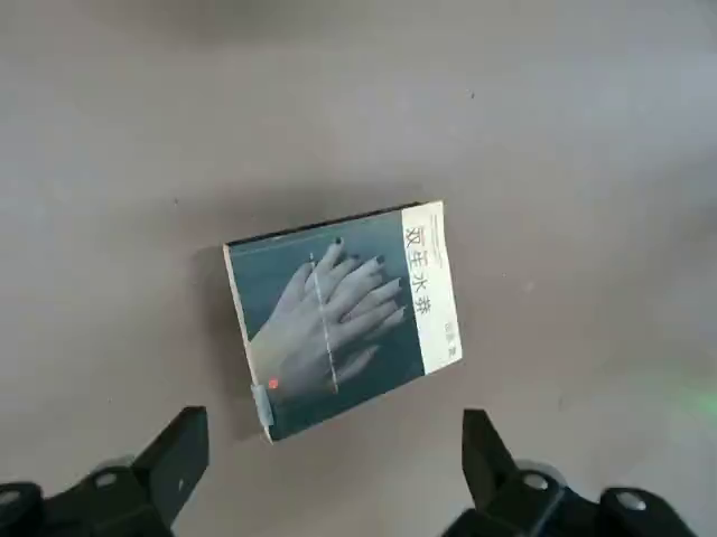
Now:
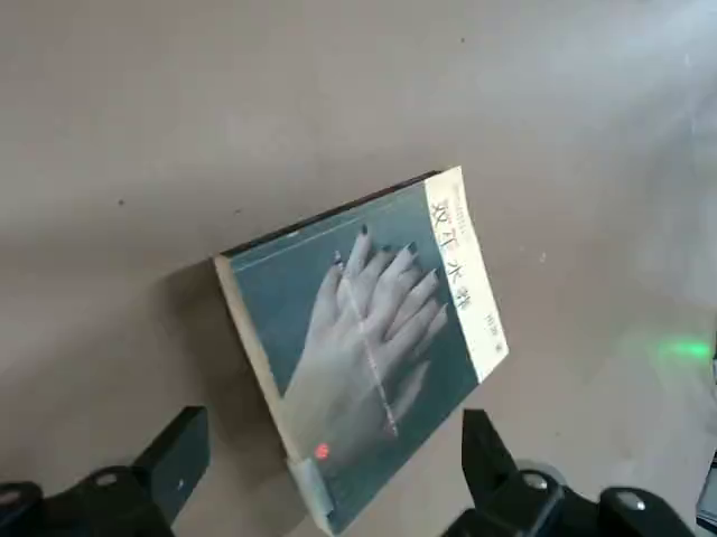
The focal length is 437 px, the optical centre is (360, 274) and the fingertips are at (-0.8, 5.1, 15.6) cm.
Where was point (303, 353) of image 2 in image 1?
[270, 317]
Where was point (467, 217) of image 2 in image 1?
[442, 243]
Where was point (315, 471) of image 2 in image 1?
[265, 395]
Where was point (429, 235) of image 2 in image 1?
[400, 252]
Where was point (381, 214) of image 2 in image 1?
[356, 230]
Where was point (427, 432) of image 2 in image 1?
[366, 396]
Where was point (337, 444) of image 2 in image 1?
[286, 383]
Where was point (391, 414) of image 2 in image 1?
[335, 375]
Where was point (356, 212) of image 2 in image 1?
[334, 227]
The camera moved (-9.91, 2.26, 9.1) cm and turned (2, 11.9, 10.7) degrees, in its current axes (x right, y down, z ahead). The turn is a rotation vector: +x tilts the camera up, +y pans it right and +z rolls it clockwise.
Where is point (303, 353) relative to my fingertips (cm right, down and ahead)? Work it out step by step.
Same point in image 1: (270, 317)
Lens distortion: small
Corrected for the turn = (270, 317) rotated by (-2, -11.9, -10.7) degrees = (182, 362)
Parallax in x = 182 - 303 = -121 px
Pixels from centre = 182 - 360 = -178 px
Depth = (focal length * move right - pixels from centre * move ahead) / parallax = (437 * (-9.91) - (-178) * 9.1) / (-121) = (-4330.67 - (-1619.8)) / (-121) = -2710.87 / (-121) = 22.4 cm
Right of the camera = (x - centre x) * depth / focal length = (303 - 360) * 22.4 / 437 = -2.9 cm
Down from the camera = (y - centre y) * depth / focal length = (353 - 274) * 22.4 / 437 = 4.0 cm
Offset = (right, down, depth) - fingertips = (-2.9, 4.0, 22.4) - (-0.8, 5.1, 15.6) = (-2.1, -1.1, 6.8) cm
Between the fingers? no
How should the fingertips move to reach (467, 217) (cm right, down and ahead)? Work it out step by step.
Same point in image 1: (442, 243)
Lens distortion: small
Corrected for the turn = (442, 243) rotated by (-2, -11.9, -10.7) degrees = (345, 253)
Parallax in x = 345 - 467 = -122 px
Pixels from centre = 345 - 360 = -15 px
Depth = (focal length * move right - pixels from centre * move ahead) / parallax = (437 * (-9.91) - (-15) * 9.1) / (-122) = (-4330.67 - (-136.5)) / (-122) = -4194.17 / (-122) = 34.4 cm
Right of the camera = (x - centre x) * depth / focal length = (467 - 360) * 34.4 / 437 = 8.4 cm
Down from the camera = (y - centre y) * depth / focal length = (217 - 274) * 34.4 / 437 = -4.5 cm
Offset = (right, down, depth) - fingertips = (8.4, -4.5, 34.4) - (-0.8, 5.1, 15.6) = (9.2, -9.6, 18.8) cm
Between the fingers? no
